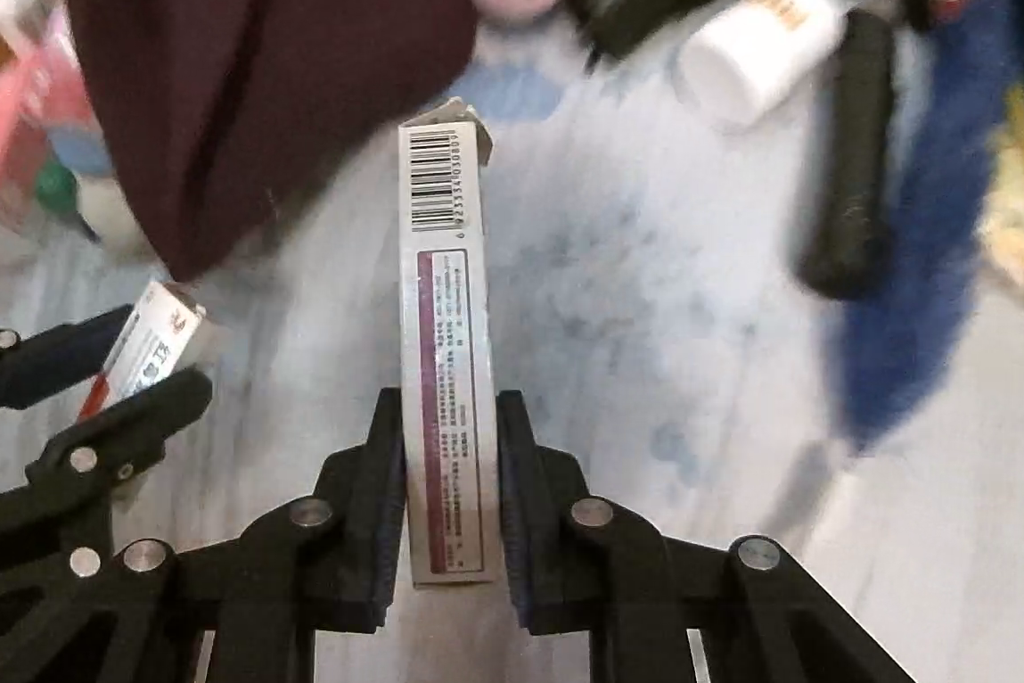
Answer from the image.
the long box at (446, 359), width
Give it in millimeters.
17 millimeters
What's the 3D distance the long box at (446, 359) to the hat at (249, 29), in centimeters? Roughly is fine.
12 centimeters
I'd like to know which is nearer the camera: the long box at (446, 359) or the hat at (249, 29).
the long box
